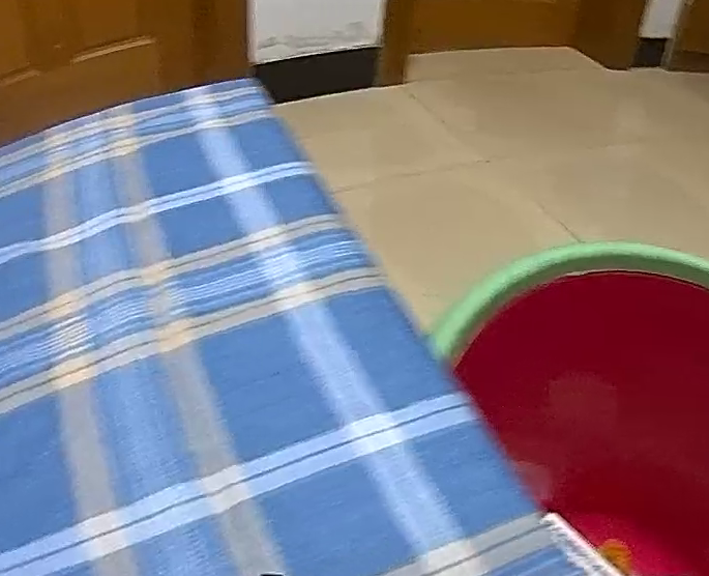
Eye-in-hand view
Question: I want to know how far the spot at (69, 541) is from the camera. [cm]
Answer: It's 16.0cm away.

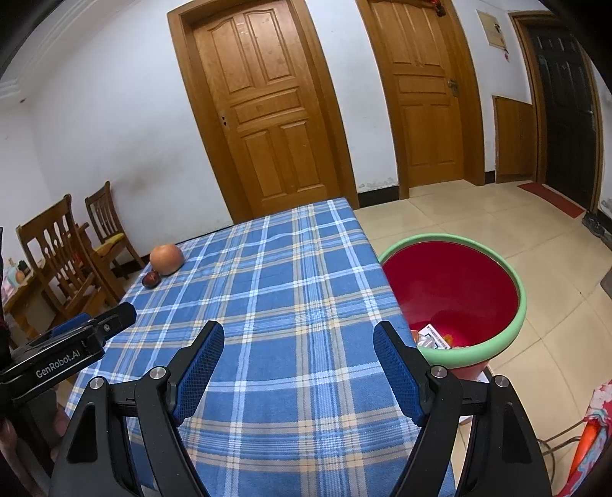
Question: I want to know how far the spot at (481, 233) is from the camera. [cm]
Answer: It's 114.7cm away.

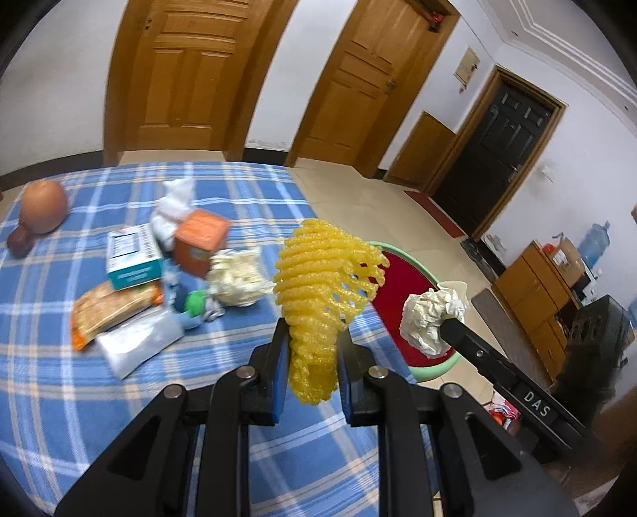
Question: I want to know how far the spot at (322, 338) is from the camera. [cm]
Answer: It's 9.3cm away.

